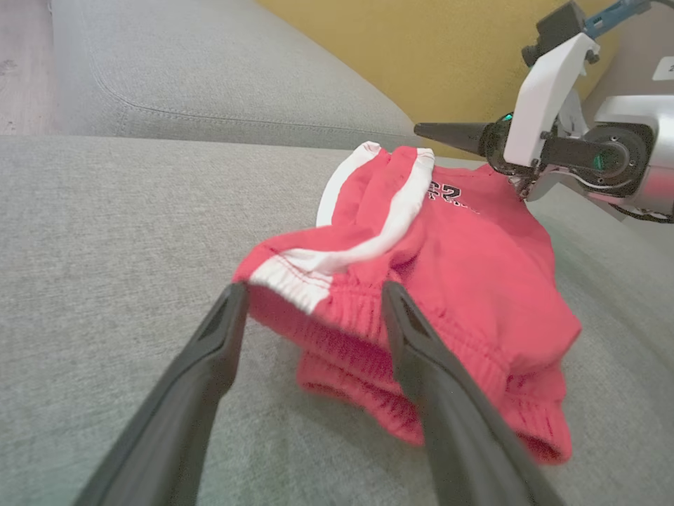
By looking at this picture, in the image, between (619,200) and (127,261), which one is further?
(619,200)

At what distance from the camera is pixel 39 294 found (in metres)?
0.121

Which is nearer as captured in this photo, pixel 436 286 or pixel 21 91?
pixel 436 286

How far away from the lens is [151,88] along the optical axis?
0.385 meters

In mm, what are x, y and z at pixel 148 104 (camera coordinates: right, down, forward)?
(-213, -168, 375)

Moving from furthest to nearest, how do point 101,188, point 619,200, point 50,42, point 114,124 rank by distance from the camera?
point 50,42 > point 114,124 > point 619,200 > point 101,188

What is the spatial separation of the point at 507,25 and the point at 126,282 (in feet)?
2.309

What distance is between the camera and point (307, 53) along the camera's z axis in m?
0.679

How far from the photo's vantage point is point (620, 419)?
7.43 inches

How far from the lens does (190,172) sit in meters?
0.224

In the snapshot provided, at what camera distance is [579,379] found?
0.653 ft

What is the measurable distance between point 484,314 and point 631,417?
0.438 feet

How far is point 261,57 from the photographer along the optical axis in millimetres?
537

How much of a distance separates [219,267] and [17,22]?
1.791 metres

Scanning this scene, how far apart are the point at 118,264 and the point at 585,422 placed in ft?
0.796

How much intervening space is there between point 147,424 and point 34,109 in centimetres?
117.3

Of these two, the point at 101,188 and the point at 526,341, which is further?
the point at 101,188

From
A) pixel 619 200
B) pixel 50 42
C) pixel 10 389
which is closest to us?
pixel 10 389

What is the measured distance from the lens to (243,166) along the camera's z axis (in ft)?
0.833

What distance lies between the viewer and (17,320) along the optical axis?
0.364 ft

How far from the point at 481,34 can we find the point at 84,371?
0.749 meters

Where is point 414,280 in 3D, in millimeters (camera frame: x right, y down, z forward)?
(36, 13, 161)

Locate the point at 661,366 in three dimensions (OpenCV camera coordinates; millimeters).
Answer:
(236, 82, 250)
